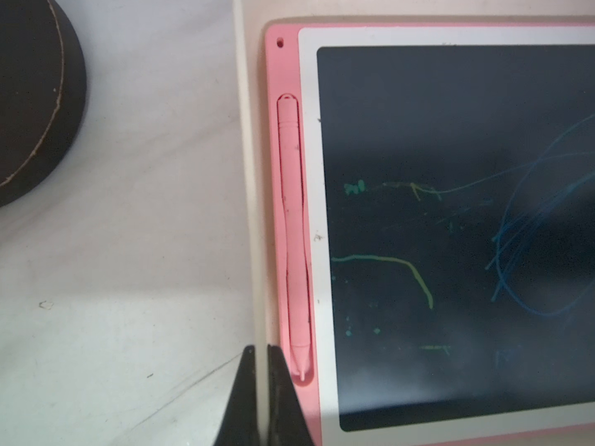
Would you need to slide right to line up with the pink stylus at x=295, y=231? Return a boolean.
True

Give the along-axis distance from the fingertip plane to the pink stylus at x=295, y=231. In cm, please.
3.9cm

